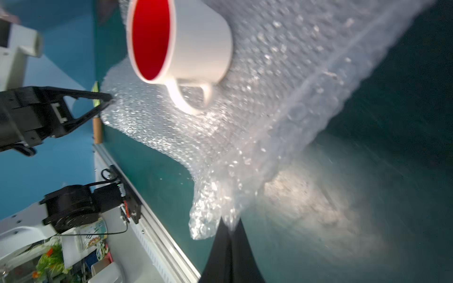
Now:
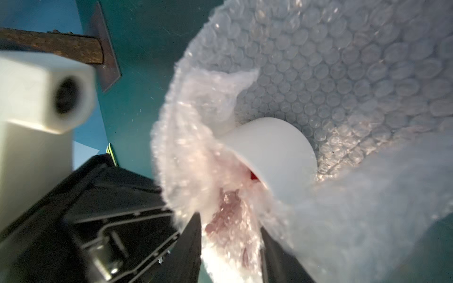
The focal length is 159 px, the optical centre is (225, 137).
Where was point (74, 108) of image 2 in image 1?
moved
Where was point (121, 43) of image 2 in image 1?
out of view
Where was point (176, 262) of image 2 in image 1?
on the gripper
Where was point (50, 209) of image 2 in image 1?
moved
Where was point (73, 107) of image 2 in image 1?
moved
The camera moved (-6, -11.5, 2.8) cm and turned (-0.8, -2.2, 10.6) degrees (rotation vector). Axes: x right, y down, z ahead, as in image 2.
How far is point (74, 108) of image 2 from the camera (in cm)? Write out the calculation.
Same point in image 1: it moved, so can't triangulate
Depth by eye: about 8.5 cm
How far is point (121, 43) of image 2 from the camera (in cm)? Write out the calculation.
Same point in image 1: out of view, so can't triangulate
Depth by eye: about 30.1 cm
